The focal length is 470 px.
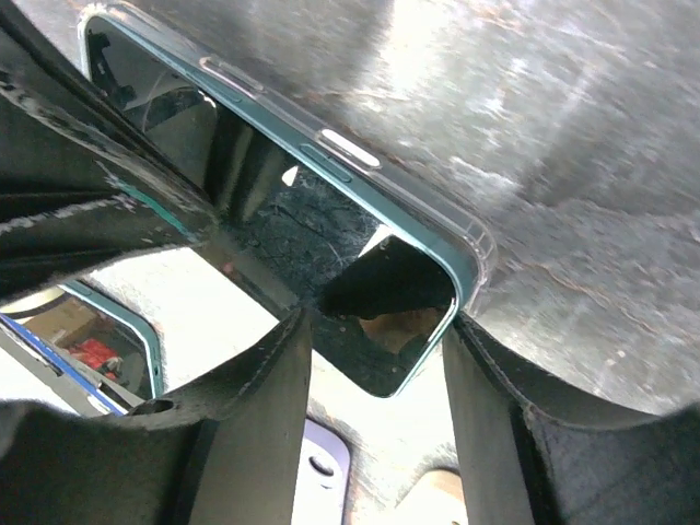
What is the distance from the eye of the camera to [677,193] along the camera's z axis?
0.105m

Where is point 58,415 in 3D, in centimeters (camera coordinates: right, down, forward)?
(-2.3, 1.2, 3.9)

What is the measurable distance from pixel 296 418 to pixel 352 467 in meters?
0.133

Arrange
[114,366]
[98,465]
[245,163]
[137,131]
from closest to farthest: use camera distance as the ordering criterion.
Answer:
[98,465] → [137,131] → [245,163] → [114,366]

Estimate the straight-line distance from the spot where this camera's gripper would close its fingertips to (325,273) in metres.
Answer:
0.024

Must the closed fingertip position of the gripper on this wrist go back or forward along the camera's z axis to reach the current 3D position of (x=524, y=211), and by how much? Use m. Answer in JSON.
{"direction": "back", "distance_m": 0.024}

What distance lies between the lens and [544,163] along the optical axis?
0.116 meters

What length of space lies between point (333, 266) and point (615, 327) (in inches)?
3.44

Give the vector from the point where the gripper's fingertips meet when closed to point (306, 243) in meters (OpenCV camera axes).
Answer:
(-0.023, -0.024, 0.009)

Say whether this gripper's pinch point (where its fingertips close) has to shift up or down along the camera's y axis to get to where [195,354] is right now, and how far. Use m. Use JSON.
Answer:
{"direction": "down", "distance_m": 0.031}

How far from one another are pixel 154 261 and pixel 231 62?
113 millimetres

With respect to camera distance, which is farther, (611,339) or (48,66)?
(611,339)

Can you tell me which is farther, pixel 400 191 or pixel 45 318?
pixel 45 318

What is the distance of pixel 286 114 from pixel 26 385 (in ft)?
1.303

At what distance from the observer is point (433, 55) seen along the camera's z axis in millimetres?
117

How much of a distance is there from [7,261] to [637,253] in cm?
15.5

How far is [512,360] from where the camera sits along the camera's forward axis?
9.8 cm

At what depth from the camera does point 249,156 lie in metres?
0.152

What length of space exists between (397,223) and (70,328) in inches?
9.88

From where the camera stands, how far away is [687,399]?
0.424ft

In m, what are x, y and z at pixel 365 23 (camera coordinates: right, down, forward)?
(0.004, -0.061, 0.121)

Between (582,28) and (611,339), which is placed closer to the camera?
(582,28)

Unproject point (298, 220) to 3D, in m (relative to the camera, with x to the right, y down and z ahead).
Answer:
(-0.016, -0.014, 0.156)

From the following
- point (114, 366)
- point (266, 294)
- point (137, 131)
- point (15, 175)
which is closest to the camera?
point (15, 175)

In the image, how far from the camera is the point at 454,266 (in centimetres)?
12.4

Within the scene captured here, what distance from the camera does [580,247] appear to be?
12.3 cm

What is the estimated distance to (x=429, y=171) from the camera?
0.133 metres
